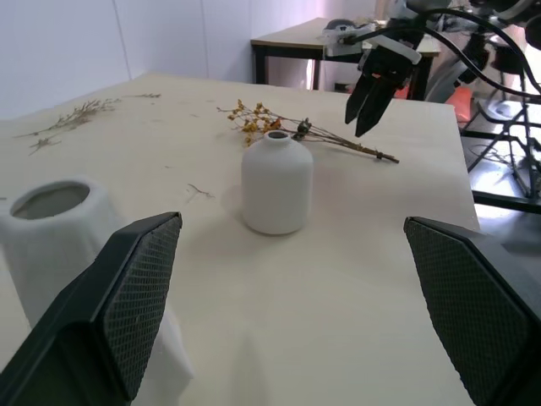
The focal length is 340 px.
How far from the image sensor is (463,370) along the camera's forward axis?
0.239 ft

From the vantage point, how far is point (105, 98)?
70.9 cm

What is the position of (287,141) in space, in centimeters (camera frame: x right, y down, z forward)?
(1.5, -5.3, 28.1)

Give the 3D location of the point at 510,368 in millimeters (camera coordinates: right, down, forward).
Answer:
(44, 30, 61)

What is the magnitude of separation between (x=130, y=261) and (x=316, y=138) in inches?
17.99

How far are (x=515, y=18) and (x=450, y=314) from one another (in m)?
0.412

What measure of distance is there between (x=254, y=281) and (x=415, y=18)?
318 mm

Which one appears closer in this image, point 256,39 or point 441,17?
point 441,17

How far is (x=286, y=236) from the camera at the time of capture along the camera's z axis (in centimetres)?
30.8

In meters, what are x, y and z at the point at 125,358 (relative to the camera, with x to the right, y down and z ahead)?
(-0.029, 0.031, 0.065)

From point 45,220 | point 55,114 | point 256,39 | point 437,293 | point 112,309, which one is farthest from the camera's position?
point 256,39

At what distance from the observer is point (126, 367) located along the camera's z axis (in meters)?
0.065

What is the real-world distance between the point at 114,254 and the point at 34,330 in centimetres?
2.0

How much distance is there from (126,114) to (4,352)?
1.621 ft

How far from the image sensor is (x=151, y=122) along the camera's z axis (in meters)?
0.577

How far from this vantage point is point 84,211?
4.68 inches

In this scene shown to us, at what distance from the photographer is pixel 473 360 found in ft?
0.229

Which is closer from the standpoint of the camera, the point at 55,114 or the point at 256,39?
the point at 55,114

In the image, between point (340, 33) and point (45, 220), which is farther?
point (340, 33)

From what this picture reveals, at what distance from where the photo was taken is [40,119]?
59.4 cm

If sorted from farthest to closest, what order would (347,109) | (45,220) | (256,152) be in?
1. (347,109)
2. (256,152)
3. (45,220)

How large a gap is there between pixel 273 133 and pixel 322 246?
4.31 inches

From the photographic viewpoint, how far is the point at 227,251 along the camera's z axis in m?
0.292
